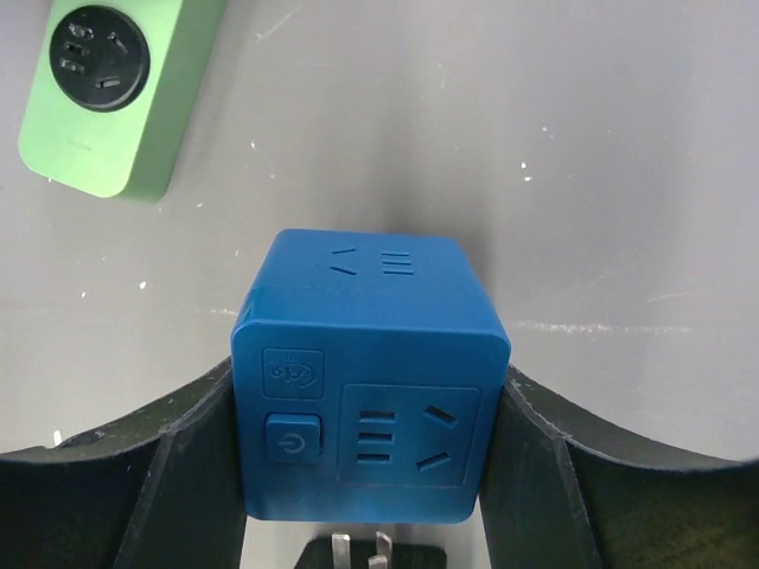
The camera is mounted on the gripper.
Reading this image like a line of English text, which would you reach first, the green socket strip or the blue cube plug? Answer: the green socket strip
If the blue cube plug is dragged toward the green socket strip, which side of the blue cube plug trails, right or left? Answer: right
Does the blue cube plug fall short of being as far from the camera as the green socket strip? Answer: yes
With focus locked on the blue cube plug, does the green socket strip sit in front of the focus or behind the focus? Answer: behind the focus
